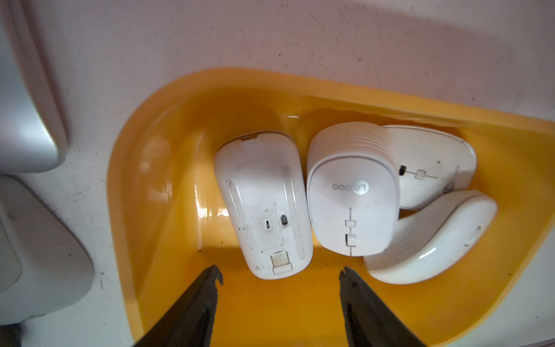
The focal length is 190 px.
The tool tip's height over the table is 0.068 m.
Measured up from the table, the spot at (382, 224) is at 0.042 m.
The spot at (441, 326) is 0.056 m above the table.
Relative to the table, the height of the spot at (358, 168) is 0.035 m.
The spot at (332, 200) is 0.034 m above the table.
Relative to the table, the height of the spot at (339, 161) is 0.032 m.
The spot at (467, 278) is 0.046 m above the table.
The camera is 0.138 m above the table.
